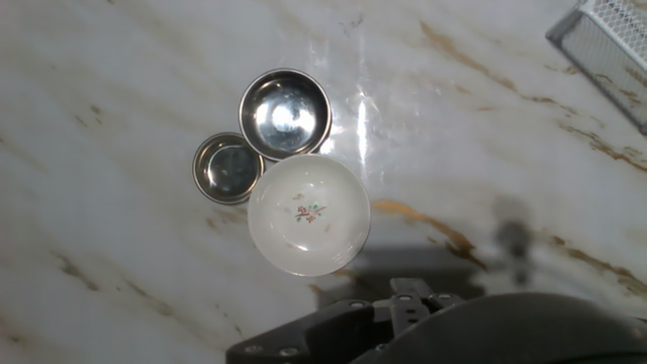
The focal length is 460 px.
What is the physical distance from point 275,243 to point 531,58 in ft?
0.87

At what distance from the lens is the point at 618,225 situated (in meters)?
0.38

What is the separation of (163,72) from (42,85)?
0.11 metres

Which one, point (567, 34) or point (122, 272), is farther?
point (122, 272)

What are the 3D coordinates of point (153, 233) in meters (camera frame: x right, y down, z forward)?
(-0.156, 0.043, 0.404)

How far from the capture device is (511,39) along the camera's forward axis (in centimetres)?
38.4

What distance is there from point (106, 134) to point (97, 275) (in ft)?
0.41

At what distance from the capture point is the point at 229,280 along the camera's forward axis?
400 mm

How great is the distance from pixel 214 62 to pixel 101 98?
4.20 inches

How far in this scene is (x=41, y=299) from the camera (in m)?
0.41

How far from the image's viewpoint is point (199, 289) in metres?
0.40

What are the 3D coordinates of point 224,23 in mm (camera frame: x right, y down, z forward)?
(-92, -140, 401)

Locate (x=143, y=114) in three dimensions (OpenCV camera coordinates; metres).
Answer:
(-0.165, -0.061, 0.405)

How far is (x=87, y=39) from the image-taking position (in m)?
0.41

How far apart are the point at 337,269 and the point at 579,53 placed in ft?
0.88

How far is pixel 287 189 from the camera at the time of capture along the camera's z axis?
0.39 m

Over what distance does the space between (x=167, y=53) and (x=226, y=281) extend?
208mm

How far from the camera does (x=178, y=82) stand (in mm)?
404

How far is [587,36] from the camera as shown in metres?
0.38
